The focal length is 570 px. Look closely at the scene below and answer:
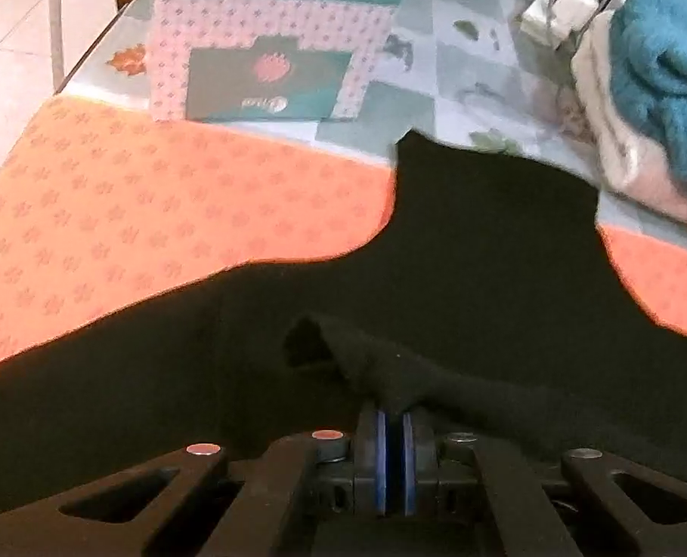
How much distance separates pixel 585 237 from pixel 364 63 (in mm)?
216

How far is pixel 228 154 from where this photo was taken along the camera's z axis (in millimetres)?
382

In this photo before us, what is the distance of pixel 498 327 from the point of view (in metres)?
0.34

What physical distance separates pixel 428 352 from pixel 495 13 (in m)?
0.51

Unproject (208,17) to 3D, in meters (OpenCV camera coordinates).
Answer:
(-0.087, -0.162, 0.322)

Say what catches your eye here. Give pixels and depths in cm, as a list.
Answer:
- orange tabletop (114, 233): 32.2 cm
- black garment (477, 293): 35.5 cm

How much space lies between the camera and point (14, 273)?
287 millimetres

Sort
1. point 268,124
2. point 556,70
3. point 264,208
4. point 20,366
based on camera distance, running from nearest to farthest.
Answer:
point 20,366, point 264,208, point 268,124, point 556,70

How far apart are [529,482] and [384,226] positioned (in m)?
0.31

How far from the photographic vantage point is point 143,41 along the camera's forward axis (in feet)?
1.41

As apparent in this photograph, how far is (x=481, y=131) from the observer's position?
0.48 m

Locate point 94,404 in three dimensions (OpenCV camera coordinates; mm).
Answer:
(-123, 61, 254)

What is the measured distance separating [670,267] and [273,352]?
14.23 inches

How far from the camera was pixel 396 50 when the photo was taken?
519 millimetres

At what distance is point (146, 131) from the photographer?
14.71 inches

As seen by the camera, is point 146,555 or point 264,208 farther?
point 264,208

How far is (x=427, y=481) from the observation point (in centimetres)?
9.6

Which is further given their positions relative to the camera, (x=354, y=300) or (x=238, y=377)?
(x=354, y=300)
